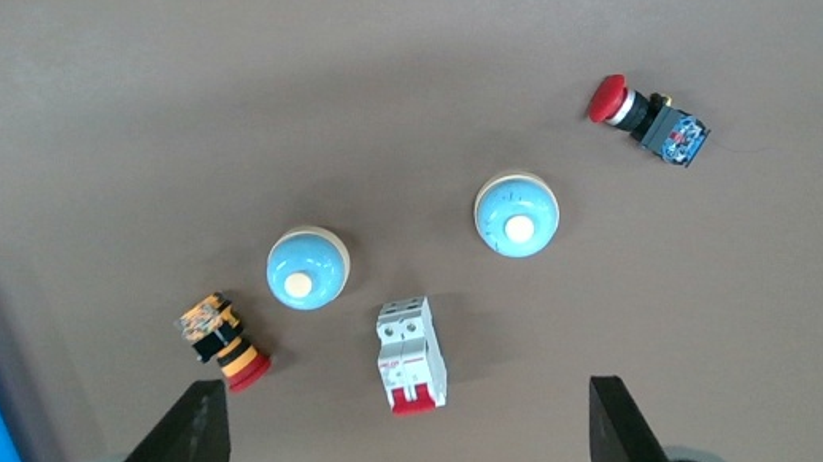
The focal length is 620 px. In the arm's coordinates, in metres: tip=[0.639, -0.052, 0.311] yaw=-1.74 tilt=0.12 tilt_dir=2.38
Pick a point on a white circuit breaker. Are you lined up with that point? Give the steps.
White circuit breaker: pixel (410, 365)
Where the gripper would land: (456, 156)
Gap right in the picture ~ -0.031 m
Gap up in the picture ~ -0.141 m
Picture right, in the arm's axes = (cos(yaw), sin(yaw)) = (cos(-1.74), sin(-1.74)) = (-0.168, -0.986)
Picture up, in the arm's axes = (-sin(yaw), cos(yaw)) = (0.986, -0.168)
Move = gap right * picture right + gap up * picture up = -0.031 * (-0.168, -0.986) + (-0.141) * (0.986, -0.168) = (-0.134, 0.054) m
New position = tip + move = (0.639, -0.052) + (-0.134, 0.054) = (0.505, 0.002) m
Distance to move = sqrt((-0.134)**2 + 0.054**2) = 0.144 m
Lined up (within 0.02 m)? 0.144 >= 0.02, so no
